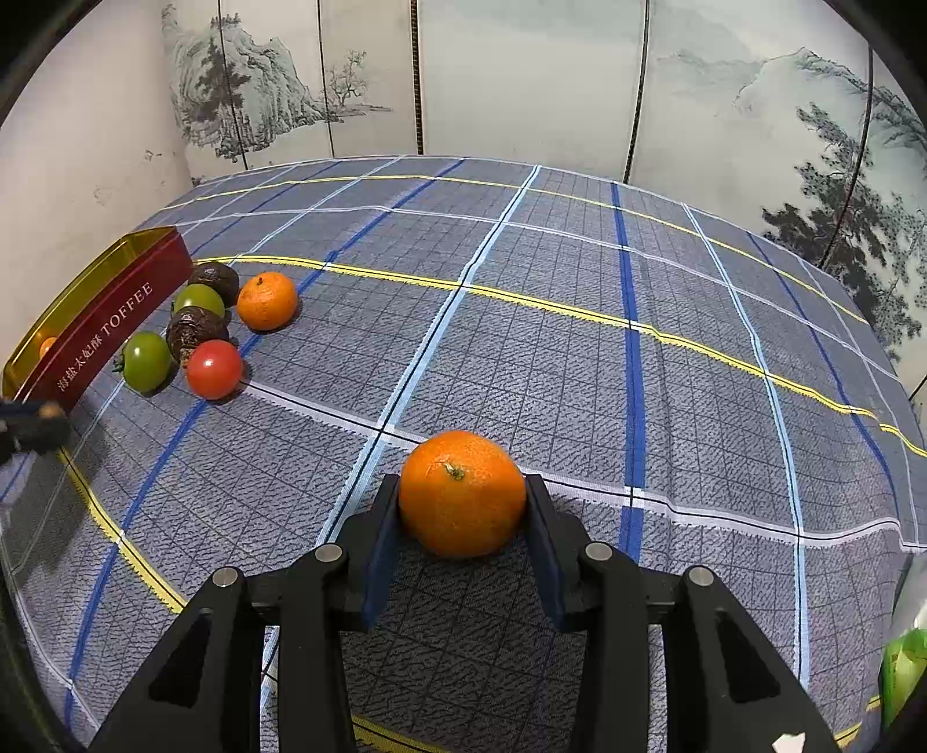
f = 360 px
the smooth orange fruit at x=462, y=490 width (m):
0.038
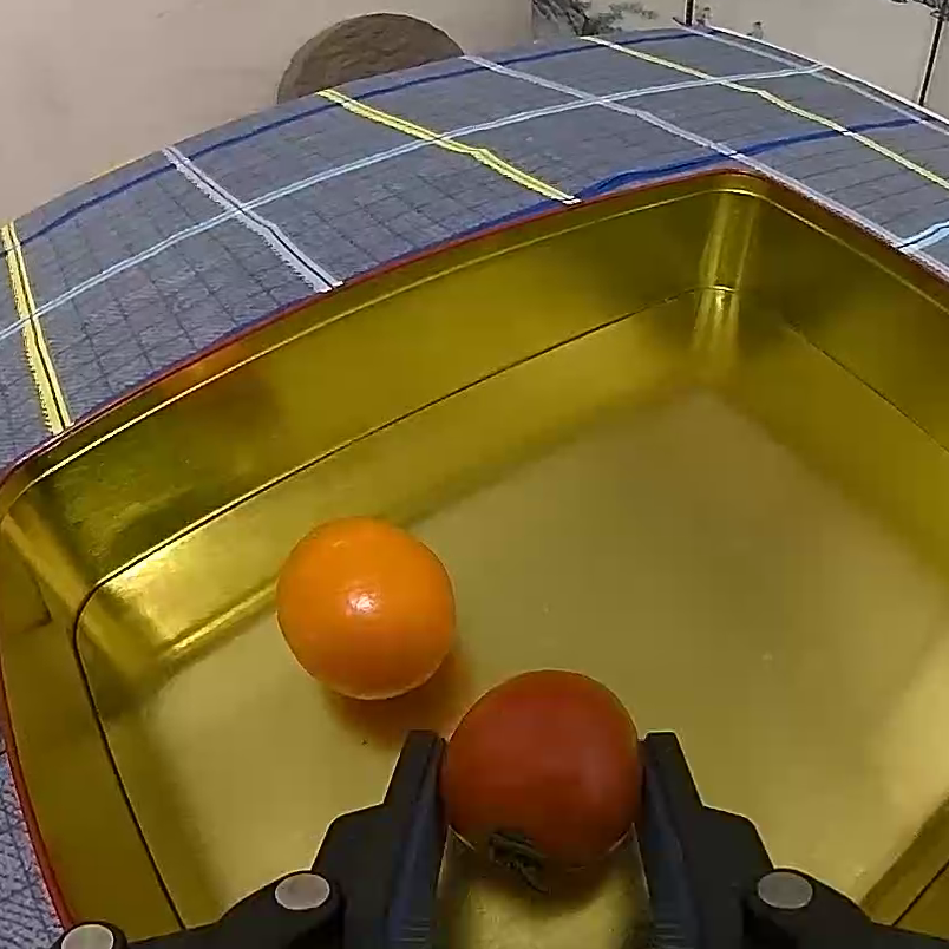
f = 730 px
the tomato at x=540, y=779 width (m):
0.030
